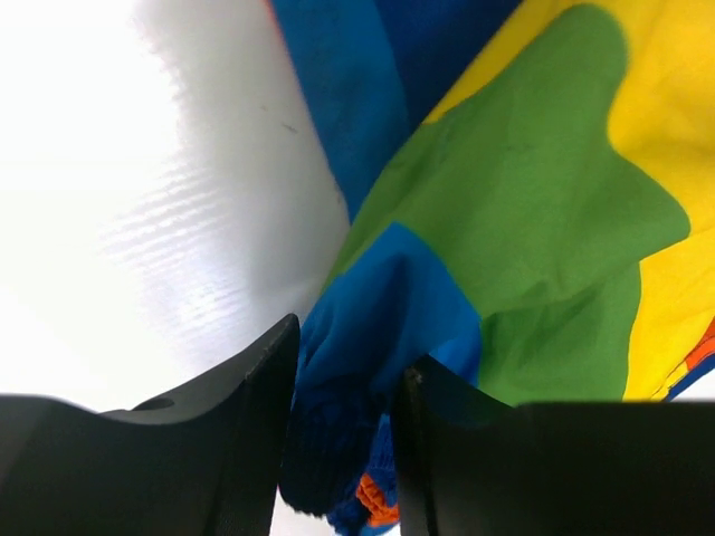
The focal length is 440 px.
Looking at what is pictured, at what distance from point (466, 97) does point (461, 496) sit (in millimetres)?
125

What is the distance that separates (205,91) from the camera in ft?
0.489

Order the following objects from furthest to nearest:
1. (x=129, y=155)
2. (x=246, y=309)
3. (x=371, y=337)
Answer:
1. (x=246, y=309)
2. (x=129, y=155)
3. (x=371, y=337)

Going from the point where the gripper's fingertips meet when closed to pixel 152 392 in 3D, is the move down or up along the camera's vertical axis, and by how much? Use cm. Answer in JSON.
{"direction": "down", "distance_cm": 4.1}

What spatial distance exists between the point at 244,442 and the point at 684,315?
205mm

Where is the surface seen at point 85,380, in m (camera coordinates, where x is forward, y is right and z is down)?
(0.192, -0.125, 0.049)

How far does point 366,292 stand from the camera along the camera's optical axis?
121 mm

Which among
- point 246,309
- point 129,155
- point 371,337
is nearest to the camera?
point 371,337

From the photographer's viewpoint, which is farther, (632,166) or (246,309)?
(246,309)

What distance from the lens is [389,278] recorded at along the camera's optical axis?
4.73 inches

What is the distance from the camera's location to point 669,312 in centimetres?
19.3

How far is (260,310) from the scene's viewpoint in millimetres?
197

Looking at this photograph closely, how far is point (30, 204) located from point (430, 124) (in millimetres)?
144

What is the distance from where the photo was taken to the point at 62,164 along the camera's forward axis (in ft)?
0.487

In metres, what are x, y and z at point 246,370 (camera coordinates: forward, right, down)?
(0.092, -0.024, 0.021)

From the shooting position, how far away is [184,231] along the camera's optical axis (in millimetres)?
172

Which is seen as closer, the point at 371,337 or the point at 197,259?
the point at 371,337

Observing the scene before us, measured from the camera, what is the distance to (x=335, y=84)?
15.4cm

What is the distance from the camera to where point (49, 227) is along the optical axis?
157 mm

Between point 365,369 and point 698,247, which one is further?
point 698,247

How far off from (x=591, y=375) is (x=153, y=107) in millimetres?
210

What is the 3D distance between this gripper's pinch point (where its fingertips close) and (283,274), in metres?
0.052

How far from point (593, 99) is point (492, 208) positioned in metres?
0.045

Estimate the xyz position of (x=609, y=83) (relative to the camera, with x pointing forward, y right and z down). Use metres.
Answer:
(0.126, 0.073, -0.056)

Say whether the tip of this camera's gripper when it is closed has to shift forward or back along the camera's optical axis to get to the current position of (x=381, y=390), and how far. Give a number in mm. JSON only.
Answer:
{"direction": "back", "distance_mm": 28}

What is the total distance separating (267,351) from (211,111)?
0.314ft

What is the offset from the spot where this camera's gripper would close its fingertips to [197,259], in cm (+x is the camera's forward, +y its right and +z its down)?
(2.9, -6.2, -2.2)
